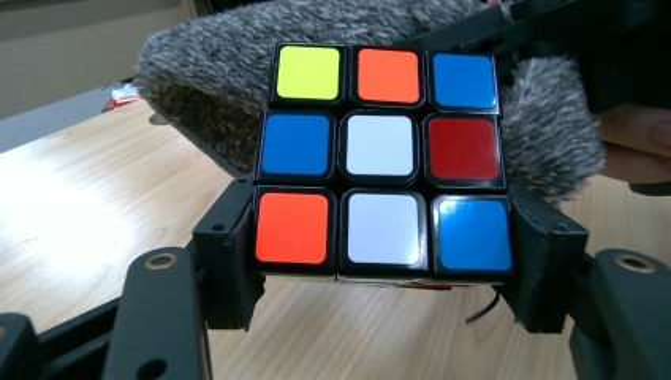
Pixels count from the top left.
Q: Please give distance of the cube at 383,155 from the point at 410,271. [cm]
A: Best guess: 2.9 centimeters.
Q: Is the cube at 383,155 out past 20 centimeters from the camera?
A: No.
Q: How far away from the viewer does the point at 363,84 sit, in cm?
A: Roughly 9.3 centimeters from the viewpoint.
